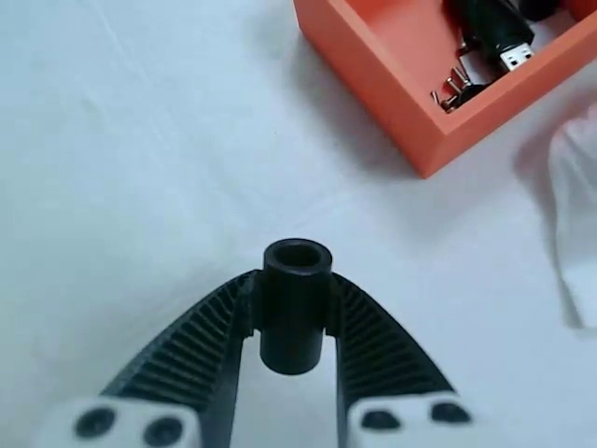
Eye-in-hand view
For the log: distance between the sleeve located at [296, 321] and the point at [332, 175]? Reply in plain English. -> Roughly 92 mm.
depth of the sleeve located at [296, 321]
Reply in plain English. -> It's 123 mm away.
Estimate the camera's range to the point at [464, 189]. Reply in plain English. -> About 187 mm.
I want the depth gap: how far behind the point at [443, 130] is the point at [534, 373]? Reply in plain English. -> I'd say 23 mm.
Depth of the point at [185, 256] from the viewer? Reply in plain English. -> That's 200 mm.
What depth would a depth sensor at the camera report for the point at [109, 217]? Reply in plain English. -> The depth is 210 mm.
What's the spatial distance between the point at [534, 373] and the point at [312, 213]? Reply in plain English. -> I'd say 112 mm.
Depth reading at the point at [312, 213]? Reply in plain English. -> It's 195 mm away.
